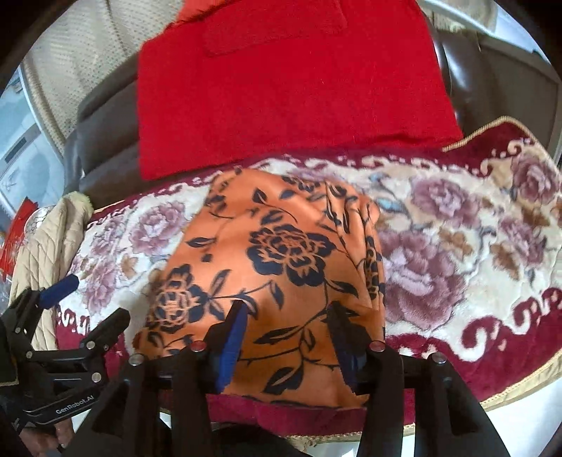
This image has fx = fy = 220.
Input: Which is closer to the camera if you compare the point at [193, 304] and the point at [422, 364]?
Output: the point at [422, 364]
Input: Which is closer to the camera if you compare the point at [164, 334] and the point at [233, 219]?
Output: the point at [164, 334]
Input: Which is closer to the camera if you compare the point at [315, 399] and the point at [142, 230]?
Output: the point at [315, 399]
